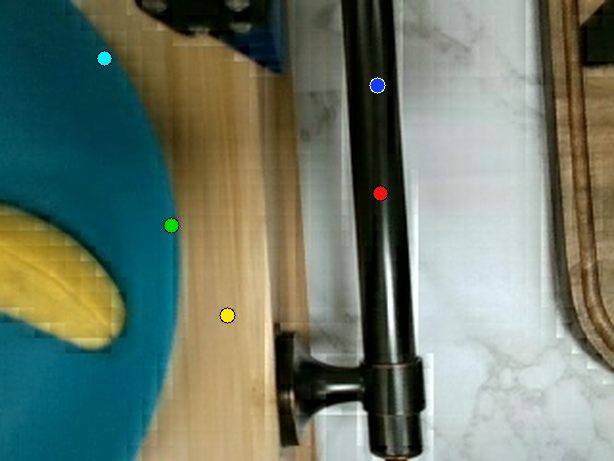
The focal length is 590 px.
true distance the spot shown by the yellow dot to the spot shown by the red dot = 0.079 meters
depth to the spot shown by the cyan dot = 0.180 meters
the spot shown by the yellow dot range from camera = 0.196 meters
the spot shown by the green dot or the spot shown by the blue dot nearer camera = the spot shown by the green dot
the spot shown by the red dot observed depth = 0.232 meters
